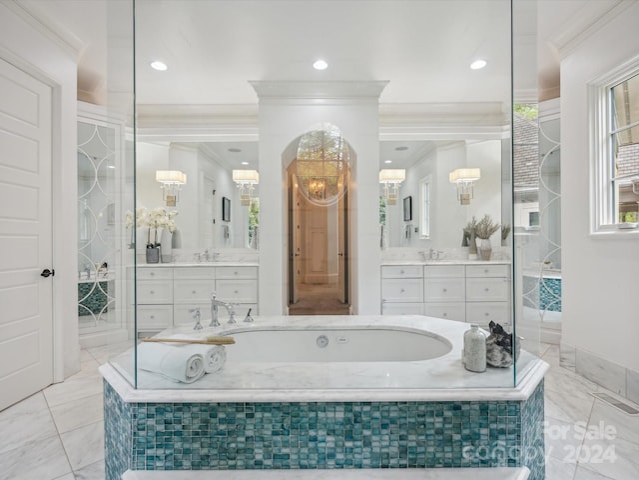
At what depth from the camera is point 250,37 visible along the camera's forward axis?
2.42m

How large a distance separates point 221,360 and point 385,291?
150 cm

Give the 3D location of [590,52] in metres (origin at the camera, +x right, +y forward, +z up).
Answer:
(2.08, 2.57, 1.44)

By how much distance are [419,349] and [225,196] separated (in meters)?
1.72

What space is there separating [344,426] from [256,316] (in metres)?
1.13

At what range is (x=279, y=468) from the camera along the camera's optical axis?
49.9 inches

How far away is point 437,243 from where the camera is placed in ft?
8.48

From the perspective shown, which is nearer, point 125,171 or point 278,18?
point 125,171

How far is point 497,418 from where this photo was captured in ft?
4.20

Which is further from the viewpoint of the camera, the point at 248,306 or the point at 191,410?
the point at 248,306

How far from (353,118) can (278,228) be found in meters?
1.03

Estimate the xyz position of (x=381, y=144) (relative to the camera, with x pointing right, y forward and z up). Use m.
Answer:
(0.51, 2.72, 0.78)

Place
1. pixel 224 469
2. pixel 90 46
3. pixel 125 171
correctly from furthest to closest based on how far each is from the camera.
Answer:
pixel 90 46 → pixel 125 171 → pixel 224 469

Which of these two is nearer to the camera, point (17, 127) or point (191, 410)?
point (191, 410)

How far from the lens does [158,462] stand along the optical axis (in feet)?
4.18

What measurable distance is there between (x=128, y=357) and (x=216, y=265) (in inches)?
37.9

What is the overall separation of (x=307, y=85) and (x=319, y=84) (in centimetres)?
9

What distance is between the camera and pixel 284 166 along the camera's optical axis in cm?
256

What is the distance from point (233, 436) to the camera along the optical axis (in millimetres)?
1271

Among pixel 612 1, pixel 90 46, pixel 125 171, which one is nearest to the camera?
pixel 125 171

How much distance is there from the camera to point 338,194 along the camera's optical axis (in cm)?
255

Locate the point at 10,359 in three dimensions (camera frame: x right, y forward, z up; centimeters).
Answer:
(-211, 229, -82)

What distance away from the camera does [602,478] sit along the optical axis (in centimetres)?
156
